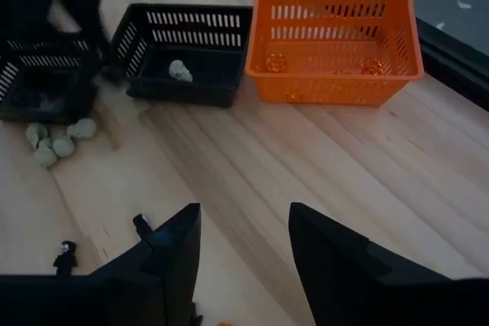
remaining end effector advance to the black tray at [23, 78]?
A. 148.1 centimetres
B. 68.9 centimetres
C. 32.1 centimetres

C

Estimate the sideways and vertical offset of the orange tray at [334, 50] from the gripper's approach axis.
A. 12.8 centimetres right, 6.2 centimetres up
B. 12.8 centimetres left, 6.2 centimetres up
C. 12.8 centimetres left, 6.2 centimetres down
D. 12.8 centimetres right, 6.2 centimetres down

A

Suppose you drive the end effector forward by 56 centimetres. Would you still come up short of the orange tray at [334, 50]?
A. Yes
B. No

B

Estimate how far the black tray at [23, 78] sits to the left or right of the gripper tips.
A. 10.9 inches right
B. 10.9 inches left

B

